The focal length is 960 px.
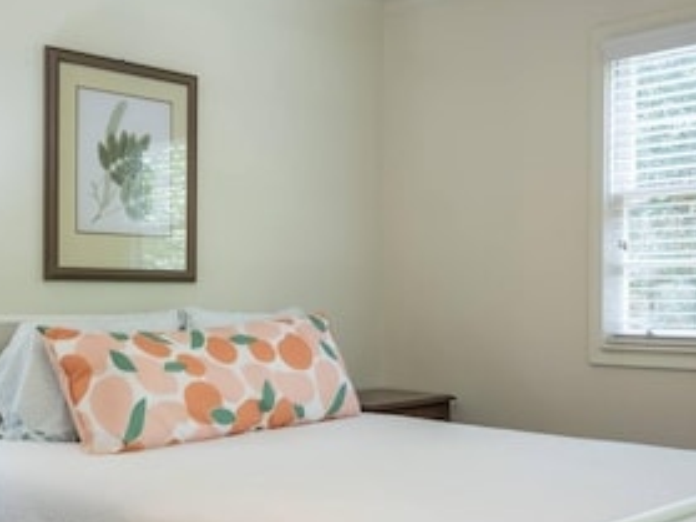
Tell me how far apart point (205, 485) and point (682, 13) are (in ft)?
7.80

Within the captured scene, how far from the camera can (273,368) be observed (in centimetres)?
294

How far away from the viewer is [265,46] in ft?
12.7

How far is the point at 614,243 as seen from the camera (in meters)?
3.54

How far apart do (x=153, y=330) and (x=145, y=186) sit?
2.00 ft

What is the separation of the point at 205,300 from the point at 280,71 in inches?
39.7

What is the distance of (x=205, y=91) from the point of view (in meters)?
3.63

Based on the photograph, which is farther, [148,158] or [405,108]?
[405,108]

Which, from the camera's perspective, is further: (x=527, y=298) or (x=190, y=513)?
(x=527, y=298)

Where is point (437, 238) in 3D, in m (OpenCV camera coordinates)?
(0.38, -0.09, 4.10)

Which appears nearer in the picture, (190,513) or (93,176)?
(190,513)

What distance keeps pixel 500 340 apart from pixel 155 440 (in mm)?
1736

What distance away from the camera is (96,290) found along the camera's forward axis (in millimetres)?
3272

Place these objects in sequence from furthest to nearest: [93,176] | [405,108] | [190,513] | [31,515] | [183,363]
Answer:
[405,108], [93,176], [183,363], [31,515], [190,513]

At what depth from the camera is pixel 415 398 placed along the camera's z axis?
148 inches

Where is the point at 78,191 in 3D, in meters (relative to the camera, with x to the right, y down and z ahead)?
(-0.91, -0.23, 3.21)

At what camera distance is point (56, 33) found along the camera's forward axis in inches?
124

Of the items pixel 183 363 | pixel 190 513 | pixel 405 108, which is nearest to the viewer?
pixel 190 513

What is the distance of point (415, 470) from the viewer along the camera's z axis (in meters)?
2.21

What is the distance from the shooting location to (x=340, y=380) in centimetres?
314

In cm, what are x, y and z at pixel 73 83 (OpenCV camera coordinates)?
(-92, -59, 319)

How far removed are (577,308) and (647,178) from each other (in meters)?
0.53

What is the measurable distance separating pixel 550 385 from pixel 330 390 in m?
1.04
